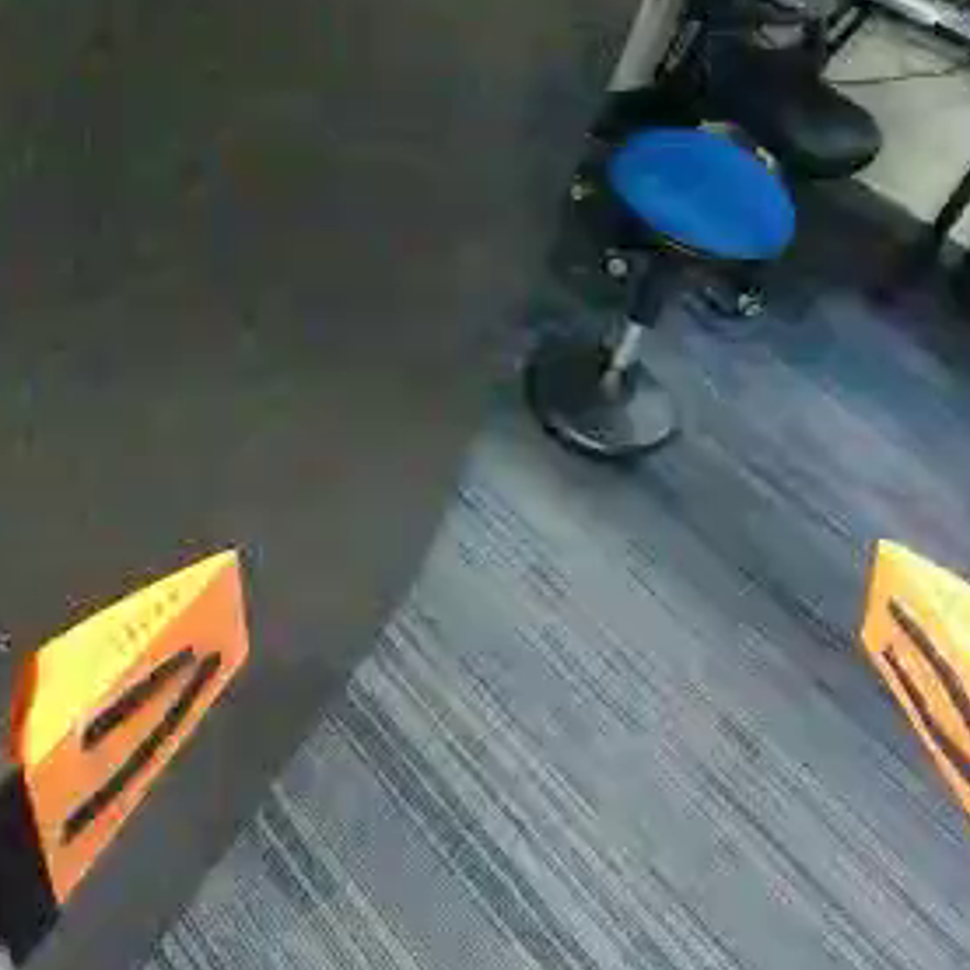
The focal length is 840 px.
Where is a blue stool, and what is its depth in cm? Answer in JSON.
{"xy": [705, 201], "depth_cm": 133.2}
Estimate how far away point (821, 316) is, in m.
2.330
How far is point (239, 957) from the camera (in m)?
0.861
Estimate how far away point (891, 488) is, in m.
1.822
